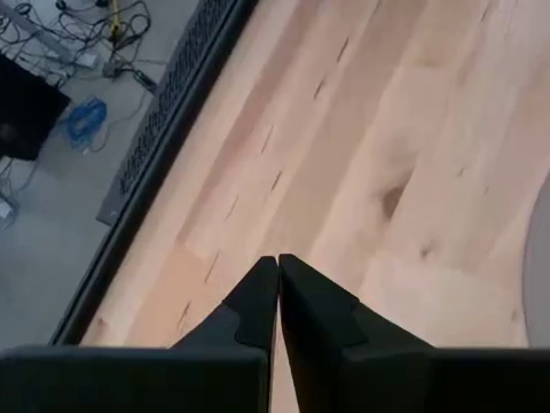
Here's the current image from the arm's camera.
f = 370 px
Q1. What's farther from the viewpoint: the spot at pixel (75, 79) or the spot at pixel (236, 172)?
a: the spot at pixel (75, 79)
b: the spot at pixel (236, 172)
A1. a

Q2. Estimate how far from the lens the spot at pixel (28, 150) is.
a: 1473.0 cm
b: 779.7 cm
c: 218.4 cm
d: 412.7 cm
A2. c

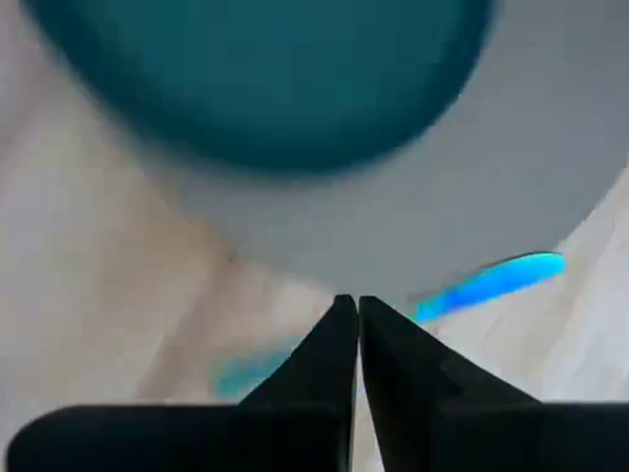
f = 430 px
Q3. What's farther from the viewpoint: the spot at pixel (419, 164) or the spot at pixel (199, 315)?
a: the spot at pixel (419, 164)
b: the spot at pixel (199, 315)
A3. a

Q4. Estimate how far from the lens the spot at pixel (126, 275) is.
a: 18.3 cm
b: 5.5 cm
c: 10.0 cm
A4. a

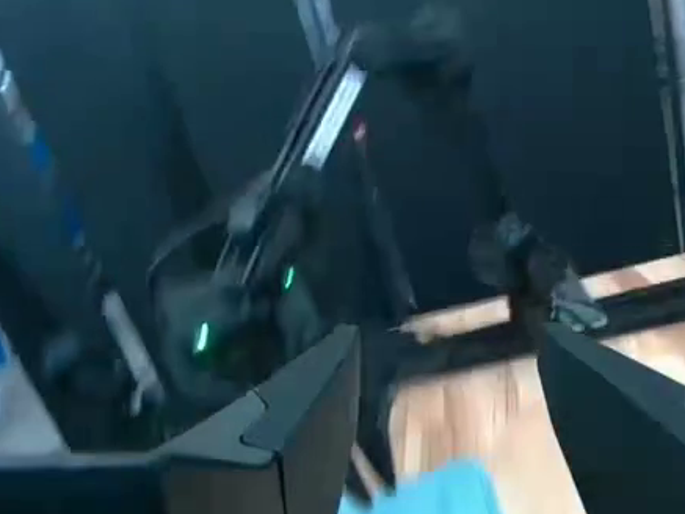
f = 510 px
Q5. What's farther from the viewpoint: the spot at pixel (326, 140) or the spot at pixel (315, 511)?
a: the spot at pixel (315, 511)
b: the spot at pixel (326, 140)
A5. b

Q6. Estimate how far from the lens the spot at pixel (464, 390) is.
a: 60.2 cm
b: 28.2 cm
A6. a

